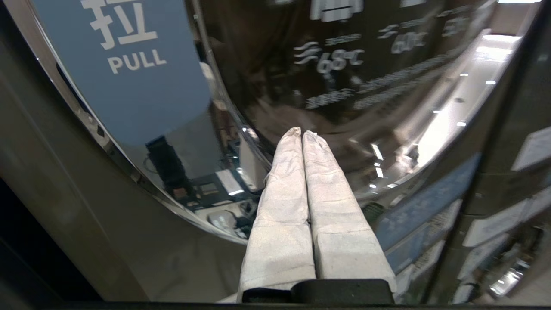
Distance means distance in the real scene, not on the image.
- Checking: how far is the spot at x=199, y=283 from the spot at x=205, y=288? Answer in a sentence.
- That's roughly 1.4 centimeters.
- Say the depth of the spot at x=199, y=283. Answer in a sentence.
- It's about 30.7 centimeters away.
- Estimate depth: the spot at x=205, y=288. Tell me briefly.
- Roughly 31.6 centimeters from the viewpoint.
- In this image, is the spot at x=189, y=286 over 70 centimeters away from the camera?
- no
